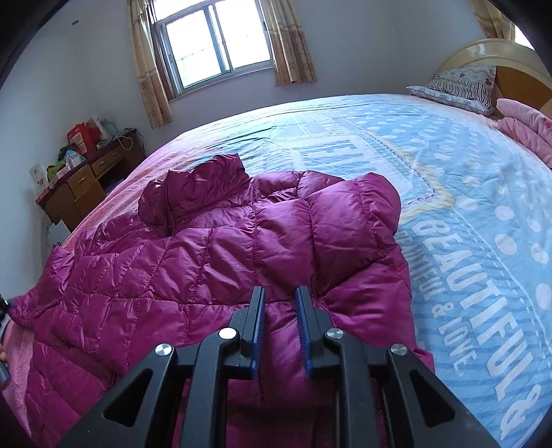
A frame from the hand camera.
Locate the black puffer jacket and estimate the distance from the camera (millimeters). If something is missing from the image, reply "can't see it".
can't see it
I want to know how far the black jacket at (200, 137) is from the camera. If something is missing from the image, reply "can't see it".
can't see it
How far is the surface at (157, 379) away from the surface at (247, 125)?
742 millimeters.
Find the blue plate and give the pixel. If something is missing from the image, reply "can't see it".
can't see it
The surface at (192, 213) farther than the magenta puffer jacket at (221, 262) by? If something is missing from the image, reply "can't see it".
79 millimeters.
